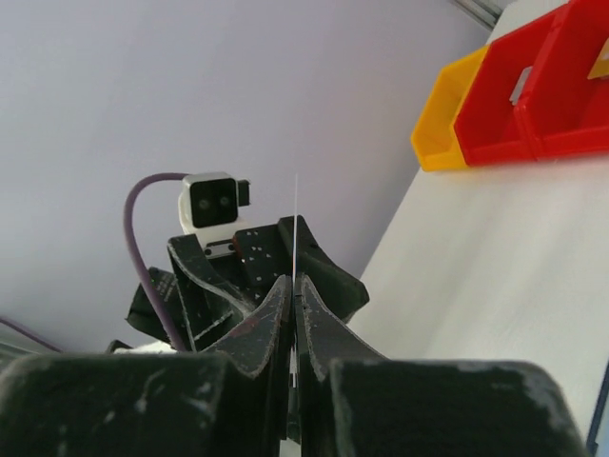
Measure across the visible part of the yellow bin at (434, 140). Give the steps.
Physical span ~ 18.3 cm
Opposite edges: (435, 169), (455, 61)
Apparent span = sqrt((455 - 435)**2 + (169 - 61)**2) = 110 px
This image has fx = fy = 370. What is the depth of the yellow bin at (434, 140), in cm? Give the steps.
Depth = focal length * physical span / apparent span = 370 * 18.3 / 110 = 61.6 cm
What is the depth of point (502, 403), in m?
0.031
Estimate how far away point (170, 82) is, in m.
0.672
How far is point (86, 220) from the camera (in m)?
0.687
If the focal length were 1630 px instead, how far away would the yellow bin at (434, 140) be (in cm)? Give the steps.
Depth = focal length * physical span / apparent span = 1630 * 18.3 / 110 = 271.2 cm
